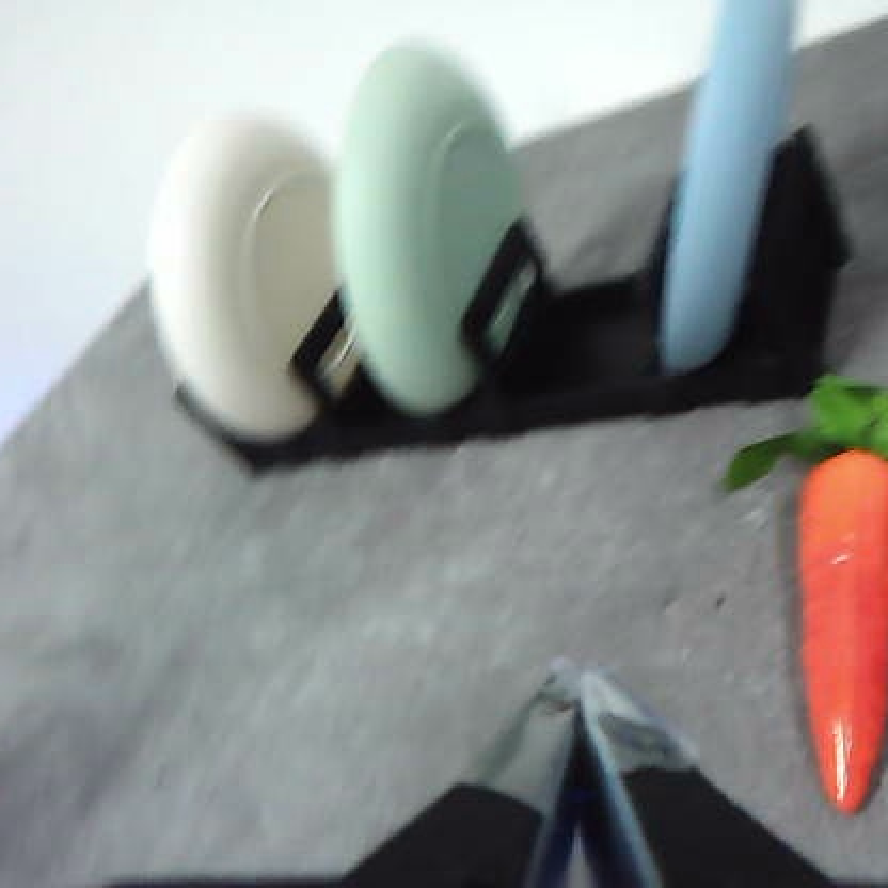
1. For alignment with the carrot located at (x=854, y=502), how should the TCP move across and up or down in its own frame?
right 4.1 inches and down 2.3 inches
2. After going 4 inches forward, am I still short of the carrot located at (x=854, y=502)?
yes
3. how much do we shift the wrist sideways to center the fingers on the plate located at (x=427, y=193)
left 2.8 inches
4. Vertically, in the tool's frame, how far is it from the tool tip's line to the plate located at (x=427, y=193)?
up 1.9 inches
